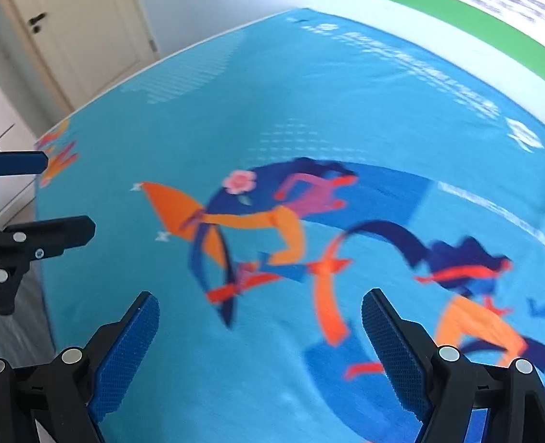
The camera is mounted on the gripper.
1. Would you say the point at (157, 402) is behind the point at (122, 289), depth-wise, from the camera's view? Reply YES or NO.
NO
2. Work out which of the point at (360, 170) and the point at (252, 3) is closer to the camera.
The point at (360, 170)
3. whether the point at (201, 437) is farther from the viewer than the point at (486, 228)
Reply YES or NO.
NO
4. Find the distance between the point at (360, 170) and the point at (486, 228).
14.6 cm
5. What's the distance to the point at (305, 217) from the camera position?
26.8 cm
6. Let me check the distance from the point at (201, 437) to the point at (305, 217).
20.7 cm
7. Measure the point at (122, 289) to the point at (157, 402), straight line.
11.1 cm
